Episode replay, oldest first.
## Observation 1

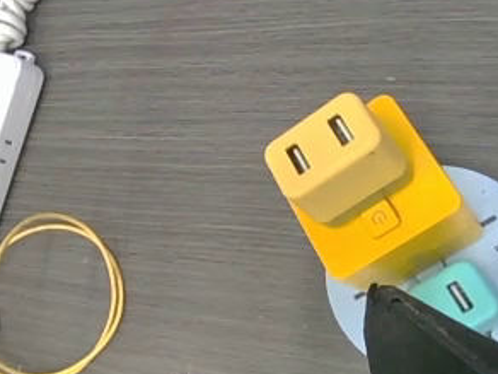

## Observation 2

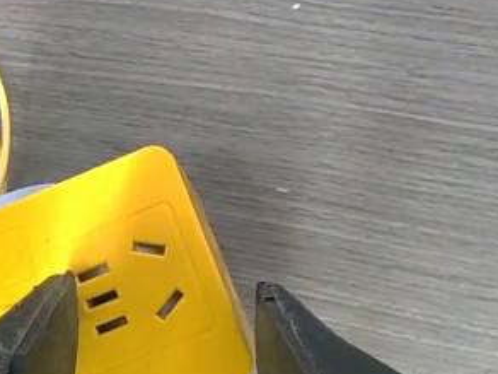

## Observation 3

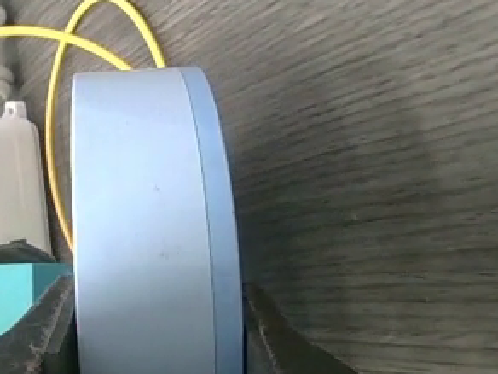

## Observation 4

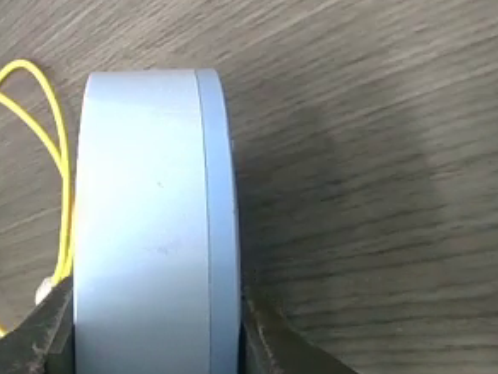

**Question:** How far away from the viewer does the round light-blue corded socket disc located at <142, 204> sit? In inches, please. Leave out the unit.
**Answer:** 4.4

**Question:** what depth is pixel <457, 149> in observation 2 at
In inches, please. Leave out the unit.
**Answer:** 9.0

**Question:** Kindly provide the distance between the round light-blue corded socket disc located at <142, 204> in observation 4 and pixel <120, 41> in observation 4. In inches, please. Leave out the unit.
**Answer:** 5.4

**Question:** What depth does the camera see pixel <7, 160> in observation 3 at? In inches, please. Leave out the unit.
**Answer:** 11.3

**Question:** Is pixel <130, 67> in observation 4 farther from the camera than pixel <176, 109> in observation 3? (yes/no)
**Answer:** yes

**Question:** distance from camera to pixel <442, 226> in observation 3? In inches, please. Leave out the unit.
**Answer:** 5.6

